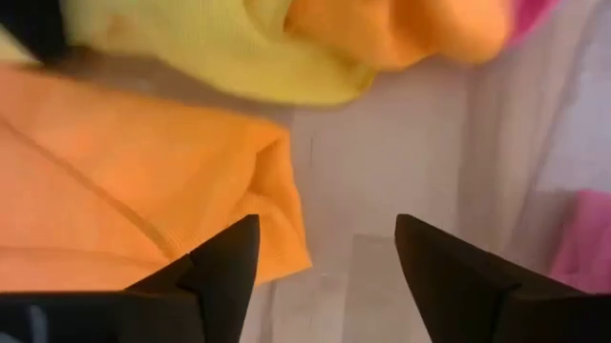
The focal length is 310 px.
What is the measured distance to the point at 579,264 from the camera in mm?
184

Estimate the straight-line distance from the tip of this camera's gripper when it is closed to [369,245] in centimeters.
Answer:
10.5

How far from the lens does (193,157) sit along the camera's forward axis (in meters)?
0.187

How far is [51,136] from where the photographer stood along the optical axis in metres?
0.182

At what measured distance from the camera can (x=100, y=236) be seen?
191 mm

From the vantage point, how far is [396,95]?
207 mm

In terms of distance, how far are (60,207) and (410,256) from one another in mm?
206

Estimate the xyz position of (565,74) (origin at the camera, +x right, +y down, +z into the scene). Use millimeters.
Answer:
(180, -68, 210)

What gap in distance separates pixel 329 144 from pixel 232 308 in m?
0.143

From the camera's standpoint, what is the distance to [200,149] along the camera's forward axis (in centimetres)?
18.7

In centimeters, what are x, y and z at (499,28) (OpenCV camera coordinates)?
(10.2, -7.6, 15.9)

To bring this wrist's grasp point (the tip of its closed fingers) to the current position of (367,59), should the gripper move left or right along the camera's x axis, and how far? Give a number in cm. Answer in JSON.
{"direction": "right", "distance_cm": 2.4}

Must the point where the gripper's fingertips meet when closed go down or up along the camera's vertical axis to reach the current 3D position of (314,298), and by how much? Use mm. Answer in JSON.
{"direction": "down", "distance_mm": 64}

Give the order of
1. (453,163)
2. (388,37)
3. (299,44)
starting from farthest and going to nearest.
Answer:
(453,163)
(299,44)
(388,37)

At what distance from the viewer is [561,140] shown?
0.210m

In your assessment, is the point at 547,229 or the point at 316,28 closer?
the point at 316,28

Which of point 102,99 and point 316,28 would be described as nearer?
point 316,28

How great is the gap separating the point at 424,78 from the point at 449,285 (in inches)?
6.59

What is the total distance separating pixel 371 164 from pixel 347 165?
0.016m

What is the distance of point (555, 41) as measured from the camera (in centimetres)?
21.1

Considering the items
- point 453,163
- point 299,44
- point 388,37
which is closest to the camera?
point 388,37

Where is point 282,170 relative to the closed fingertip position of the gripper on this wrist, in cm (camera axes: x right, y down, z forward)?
(-2.4, -2.1, 8.7)

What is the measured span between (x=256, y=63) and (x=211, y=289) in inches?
5.72

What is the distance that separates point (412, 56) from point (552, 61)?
0.118 m

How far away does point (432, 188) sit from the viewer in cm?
20.7

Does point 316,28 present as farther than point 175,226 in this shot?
No

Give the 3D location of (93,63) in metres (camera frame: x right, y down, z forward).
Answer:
(-0.137, -0.072, 0.199)
